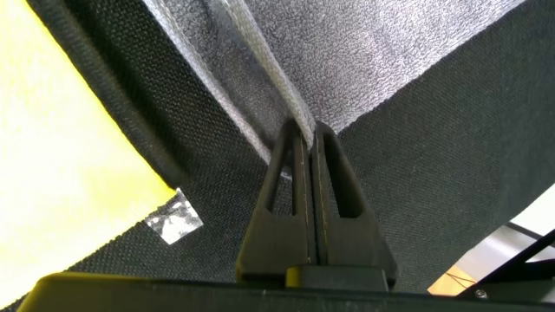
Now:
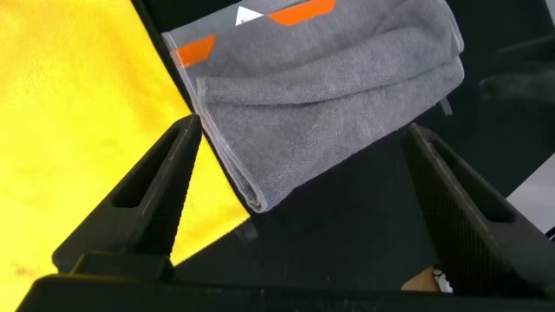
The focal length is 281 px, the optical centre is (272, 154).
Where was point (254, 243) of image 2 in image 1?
[196, 243]
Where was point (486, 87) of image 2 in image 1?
out of view
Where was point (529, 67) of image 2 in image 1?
out of view
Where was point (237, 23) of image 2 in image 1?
out of view
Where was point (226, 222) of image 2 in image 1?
[114, 209]
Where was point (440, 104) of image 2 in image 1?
out of view
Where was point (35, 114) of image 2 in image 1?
out of view
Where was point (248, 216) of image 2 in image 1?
[175, 190]
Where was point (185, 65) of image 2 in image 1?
out of view
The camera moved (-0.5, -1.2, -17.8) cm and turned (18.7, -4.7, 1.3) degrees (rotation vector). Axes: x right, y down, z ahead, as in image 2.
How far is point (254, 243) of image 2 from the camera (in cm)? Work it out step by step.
Match in image 1: (196, 243)
Lens distortion: small
Corrected for the turn = (196, 243) rotated by (-18.7, 4.7, -1.3) degrees = (213, 359)
Disparity in y = 359 - 243 = 116 px
Pixels from centre = 359 - 154 = 205 px
Depth = (focal length * move down - pixels from centre * move ahead) / disparity = (281 * (-1.2) - 205 * (-17.8)) / 116 = (-337.2 - (-3649)) / 116 = 3311.8 / 116 = 28.6 cm
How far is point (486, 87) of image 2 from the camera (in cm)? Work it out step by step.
Match in image 1: out of view, so can't triangulate
Estimated depth: about 40.5 cm
